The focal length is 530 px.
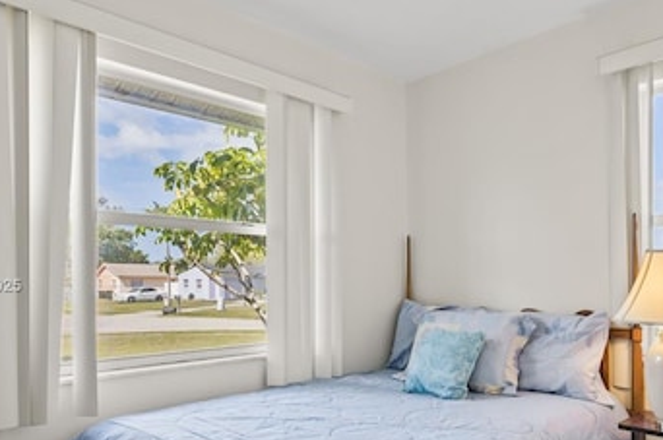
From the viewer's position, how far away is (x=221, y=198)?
2.96 m

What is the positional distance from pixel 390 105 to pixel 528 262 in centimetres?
144

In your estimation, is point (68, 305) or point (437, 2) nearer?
point (68, 305)

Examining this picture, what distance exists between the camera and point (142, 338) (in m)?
2.62

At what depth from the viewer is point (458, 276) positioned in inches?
128

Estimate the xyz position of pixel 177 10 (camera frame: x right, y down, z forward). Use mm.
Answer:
(-692, -954, 2721)

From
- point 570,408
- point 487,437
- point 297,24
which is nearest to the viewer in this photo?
point 487,437

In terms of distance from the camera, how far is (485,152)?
318 cm

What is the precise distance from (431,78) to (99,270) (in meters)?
2.33

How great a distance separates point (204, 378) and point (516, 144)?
2127 mm

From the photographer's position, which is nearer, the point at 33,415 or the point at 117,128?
the point at 33,415

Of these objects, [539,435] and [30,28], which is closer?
[539,435]

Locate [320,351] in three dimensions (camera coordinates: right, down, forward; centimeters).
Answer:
(-5, 76, 298)

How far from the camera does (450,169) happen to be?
3.38 metres

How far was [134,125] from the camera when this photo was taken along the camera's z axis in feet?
8.97

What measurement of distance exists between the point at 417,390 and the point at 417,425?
0.56 metres

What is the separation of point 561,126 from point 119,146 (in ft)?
7.33

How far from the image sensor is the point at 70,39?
236cm

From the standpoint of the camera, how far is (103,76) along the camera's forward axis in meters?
2.62

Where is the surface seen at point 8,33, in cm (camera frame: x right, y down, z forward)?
(-117, -66, 221)

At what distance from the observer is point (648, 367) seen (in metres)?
1.89

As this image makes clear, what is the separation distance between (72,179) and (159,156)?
538 millimetres

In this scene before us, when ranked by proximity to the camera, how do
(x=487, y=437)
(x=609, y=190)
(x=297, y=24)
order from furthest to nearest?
1. (x=297, y=24)
2. (x=609, y=190)
3. (x=487, y=437)
